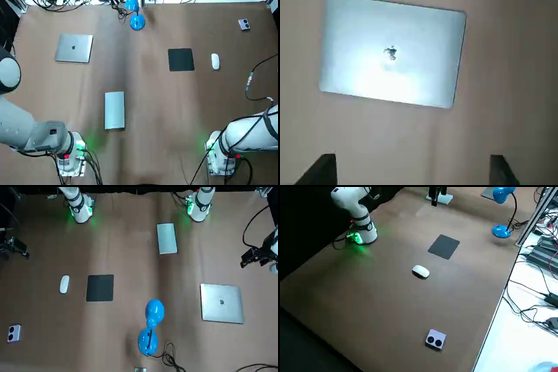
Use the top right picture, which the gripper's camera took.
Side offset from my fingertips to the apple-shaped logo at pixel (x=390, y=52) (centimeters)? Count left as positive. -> +8.3
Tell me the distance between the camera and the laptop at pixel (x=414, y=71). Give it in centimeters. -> 58.4
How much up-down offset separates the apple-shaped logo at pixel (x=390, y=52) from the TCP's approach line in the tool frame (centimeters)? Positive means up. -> +4.4
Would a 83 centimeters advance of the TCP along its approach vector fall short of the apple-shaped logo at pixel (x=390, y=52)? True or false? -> False.
